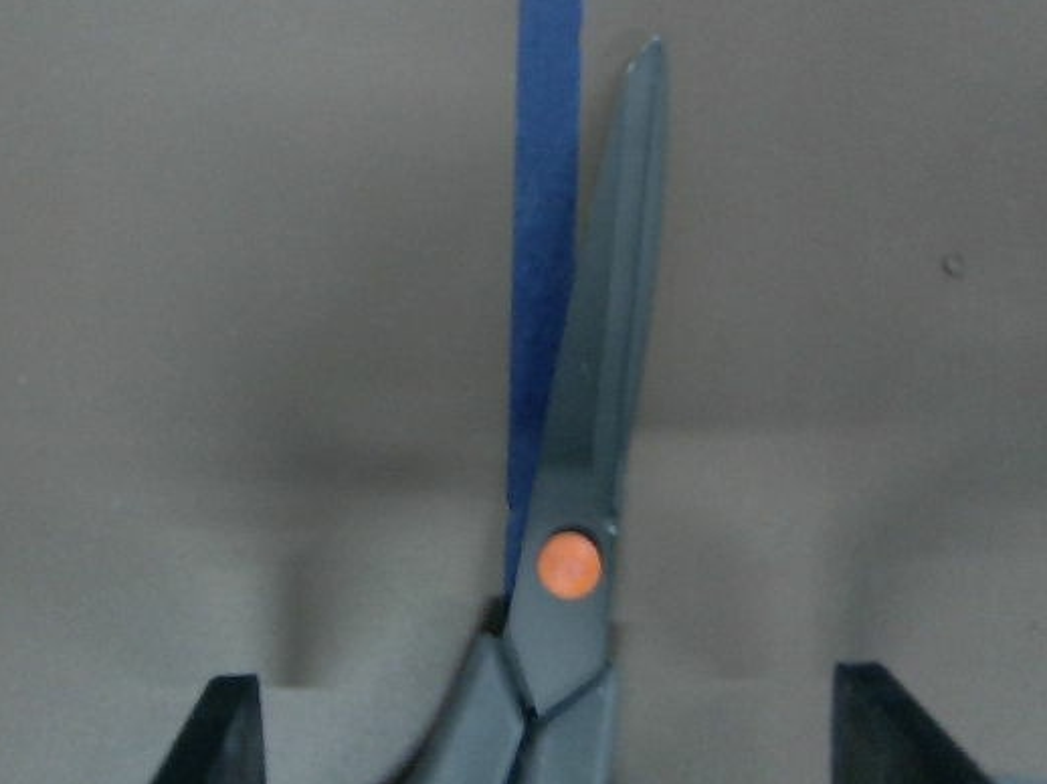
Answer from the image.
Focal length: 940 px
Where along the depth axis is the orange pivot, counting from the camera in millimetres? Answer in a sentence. The depth is 144 millimeters.
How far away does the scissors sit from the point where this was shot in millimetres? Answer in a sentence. Its depth is about 145 millimeters.
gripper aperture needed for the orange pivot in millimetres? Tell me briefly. Maybe 10 millimeters.
